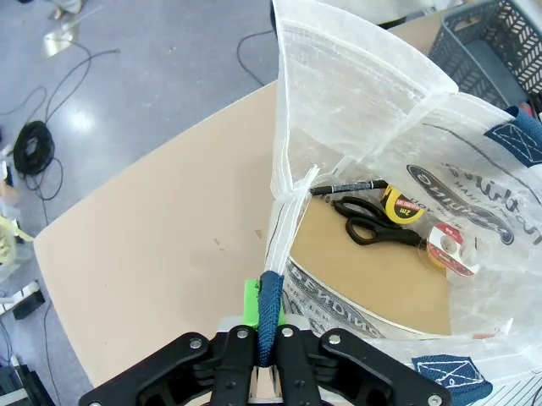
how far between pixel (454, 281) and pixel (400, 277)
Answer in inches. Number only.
2.8
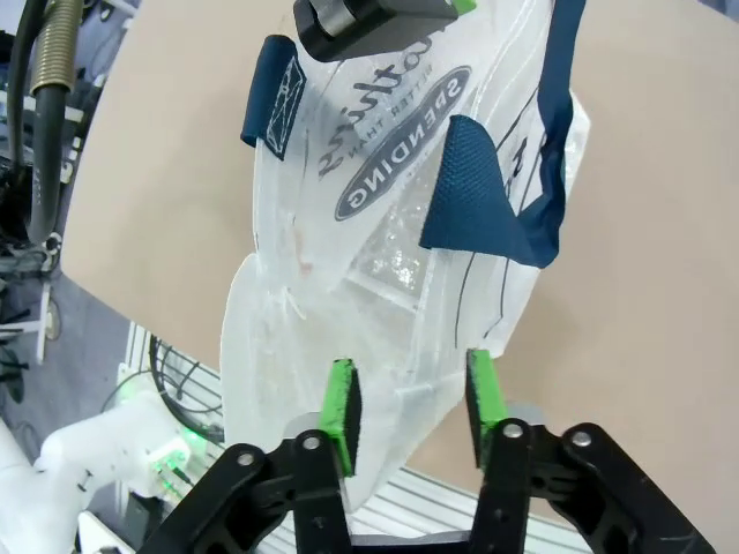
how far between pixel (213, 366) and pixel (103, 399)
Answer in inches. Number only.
74.1
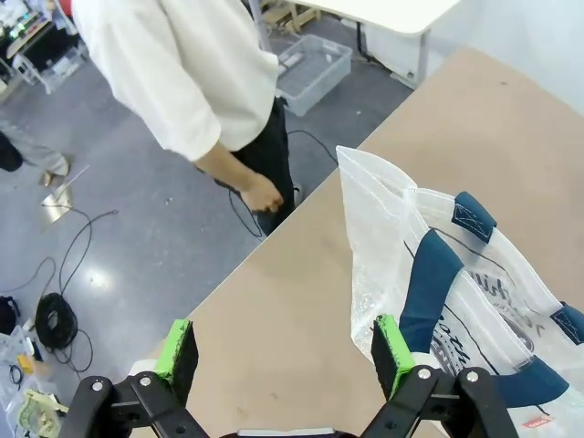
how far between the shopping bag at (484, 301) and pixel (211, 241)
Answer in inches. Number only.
57.6
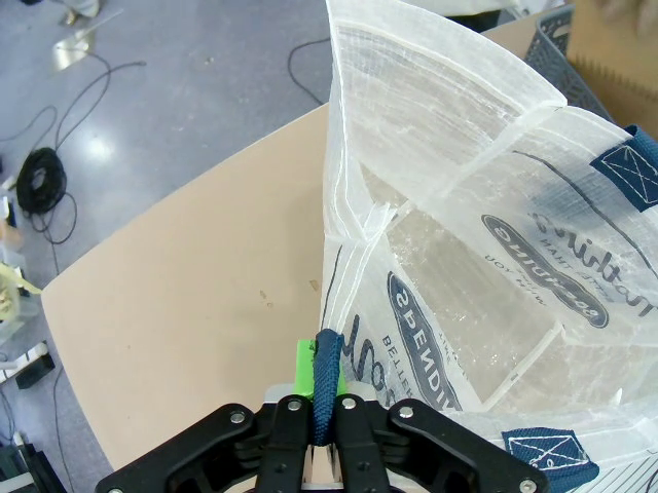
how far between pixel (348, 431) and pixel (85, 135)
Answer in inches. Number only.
76.1
